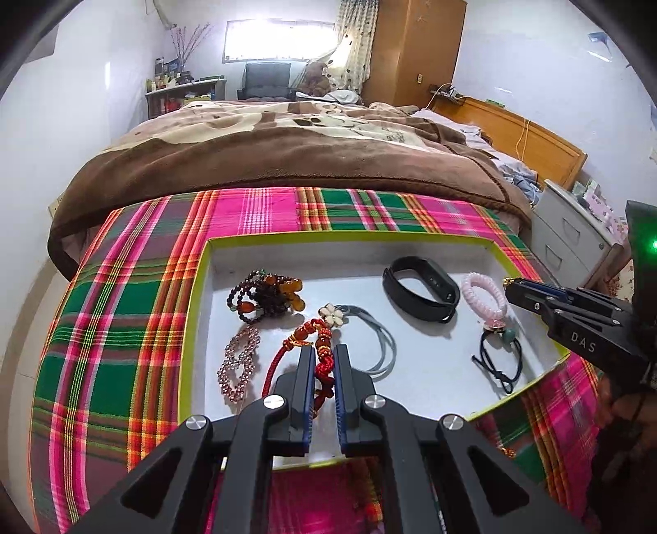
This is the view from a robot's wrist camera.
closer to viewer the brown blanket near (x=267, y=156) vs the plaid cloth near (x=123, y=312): the plaid cloth
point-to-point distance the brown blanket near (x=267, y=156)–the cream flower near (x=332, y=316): 54.2 centimetres
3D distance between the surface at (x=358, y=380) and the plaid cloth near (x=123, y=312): 18.1 centimetres
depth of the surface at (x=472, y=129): 125.3 centimetres
